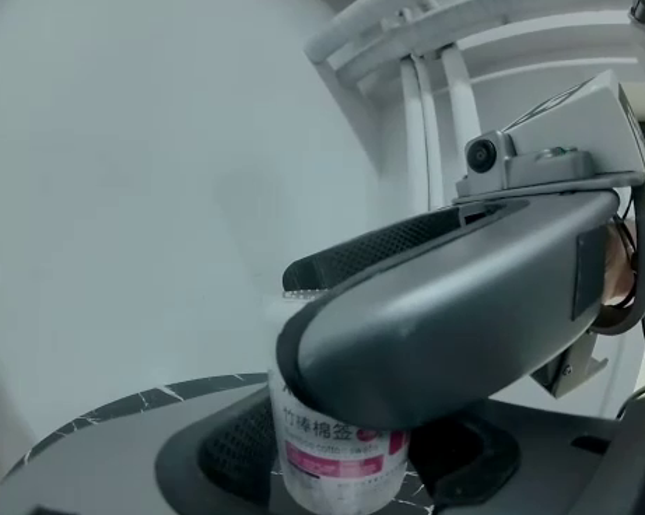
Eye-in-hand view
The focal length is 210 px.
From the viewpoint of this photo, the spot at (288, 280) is 0.114 m away.
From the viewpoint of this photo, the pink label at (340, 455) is 0.040 m away.
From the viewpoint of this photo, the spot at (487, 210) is 0.101 m away.
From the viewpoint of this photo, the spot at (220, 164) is 0.604 m away.
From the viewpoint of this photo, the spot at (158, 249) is 0.489 m away.
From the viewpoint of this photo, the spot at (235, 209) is 0.629 m away.
